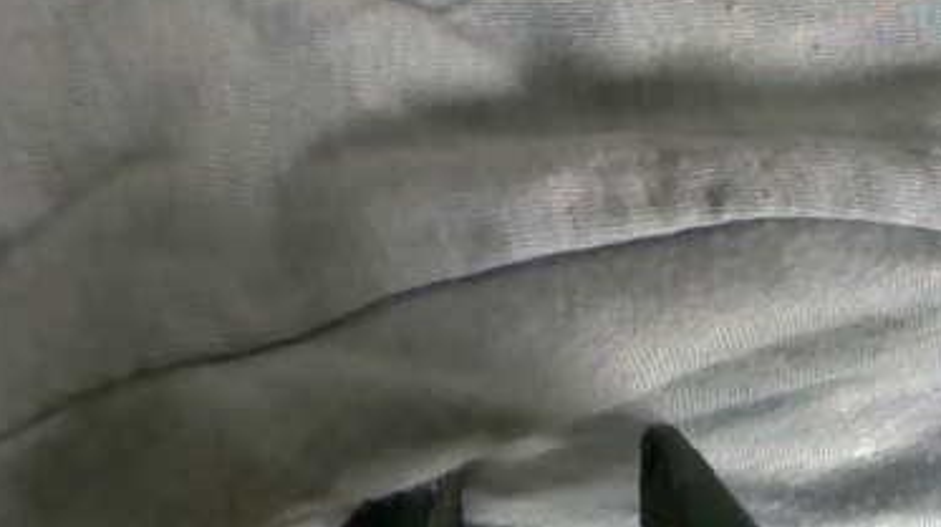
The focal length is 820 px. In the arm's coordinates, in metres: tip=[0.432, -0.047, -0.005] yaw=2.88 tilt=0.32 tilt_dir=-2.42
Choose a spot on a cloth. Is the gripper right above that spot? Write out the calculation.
Cloth: at (808, 150)
Going straight down, the gripper lands at: (547, 467)
Offset right in the picture ~ 0.026 m
Offset up in the picture ~ 0.038 m
Picture right, in the arm's axes = (cos(yaw), sin(yaw)) = (cos(2.88), sin(2.88)) = (-0.966, 0.259)
Picture up, in the arm's axes = (-sin(yaw), cos(yaw)) = (-0.259, -0.966)
Move = offset right * picture right + offset up * picture up = 0.026 * (-0.966, 0.259) + 0.038 * (-0.259, -0.966) = (-0.035, -0.030) m
Goal = tip + move = (0.432, -0.047) + (-0.035, -0.030) = (0.397, -0.077) m
Length of the move = sqrt((-0.035)**2 + (-0.030)**2) = 0.046 m
Lined up (within 0.02 m)? 0.046 >= 0.02, so no
